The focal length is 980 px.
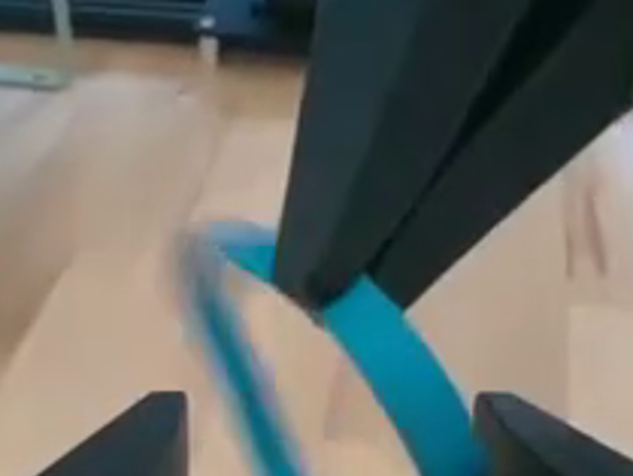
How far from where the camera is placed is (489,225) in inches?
4.05

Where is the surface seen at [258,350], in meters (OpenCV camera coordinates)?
(-0.026, 0.049, 0.425)

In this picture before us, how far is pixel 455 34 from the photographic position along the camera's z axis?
0.099m

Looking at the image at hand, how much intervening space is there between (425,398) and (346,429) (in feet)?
0.990

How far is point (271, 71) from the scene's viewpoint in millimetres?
614

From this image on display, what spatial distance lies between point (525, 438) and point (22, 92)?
551 millimetres

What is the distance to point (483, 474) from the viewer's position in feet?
0.324

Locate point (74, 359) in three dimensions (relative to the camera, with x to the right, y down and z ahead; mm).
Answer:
(-106, 53, 418)

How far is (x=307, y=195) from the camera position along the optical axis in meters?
0.104

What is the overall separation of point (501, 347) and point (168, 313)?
0.484 feet

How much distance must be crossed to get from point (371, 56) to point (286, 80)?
511 millimetres

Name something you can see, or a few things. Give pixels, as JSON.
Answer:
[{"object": "blue rubber band", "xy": [340, 453]}]

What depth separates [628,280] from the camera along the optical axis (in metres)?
0.463

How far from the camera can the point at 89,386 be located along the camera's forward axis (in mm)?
407

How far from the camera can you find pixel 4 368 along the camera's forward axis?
41.5 centimetres
